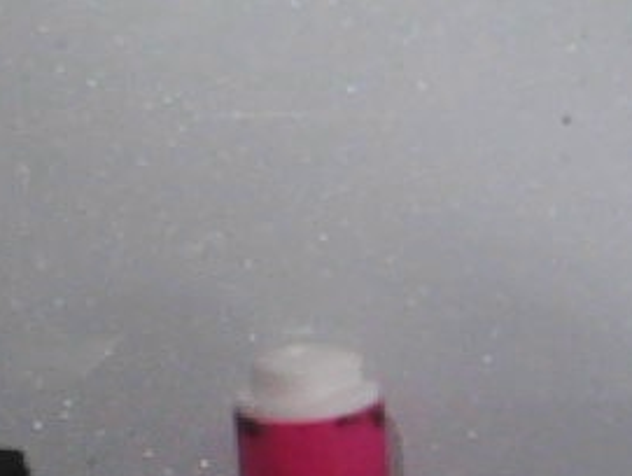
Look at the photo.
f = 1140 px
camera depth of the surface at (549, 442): 12.7 cm
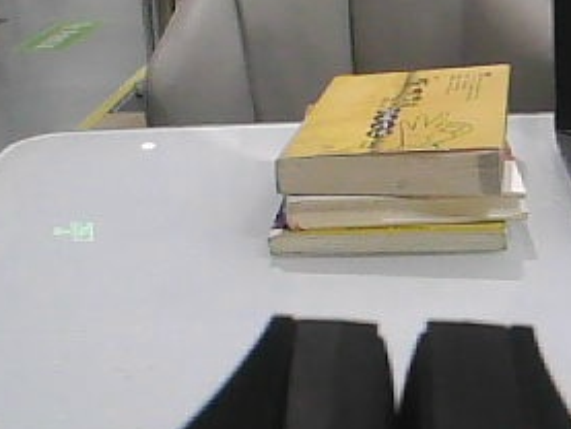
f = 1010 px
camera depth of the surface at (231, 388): 10.1 cm
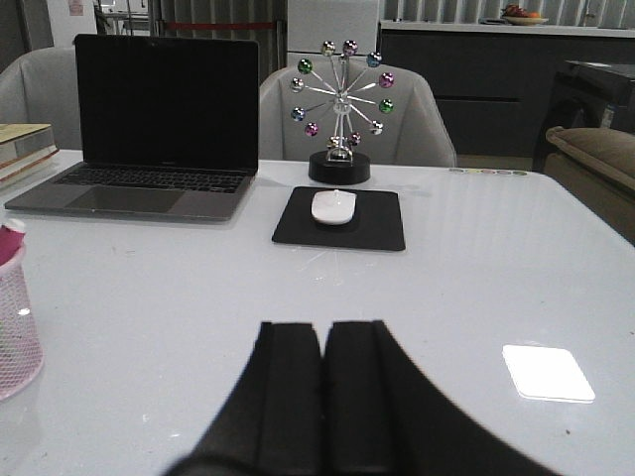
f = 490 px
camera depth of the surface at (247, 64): 77.7 cm
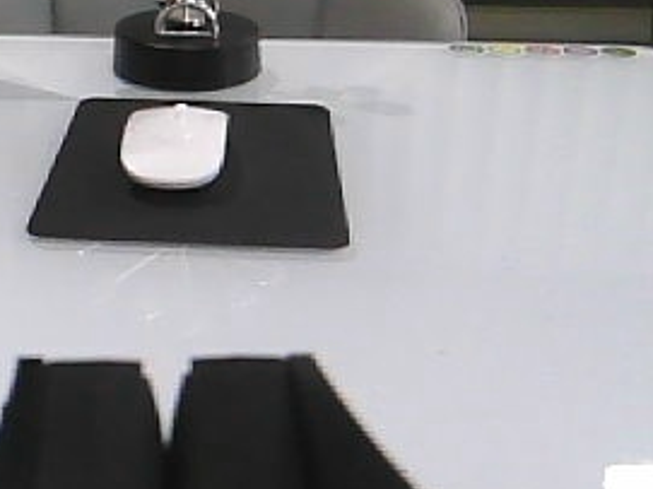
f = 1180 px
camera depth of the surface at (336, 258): 58.6 cm
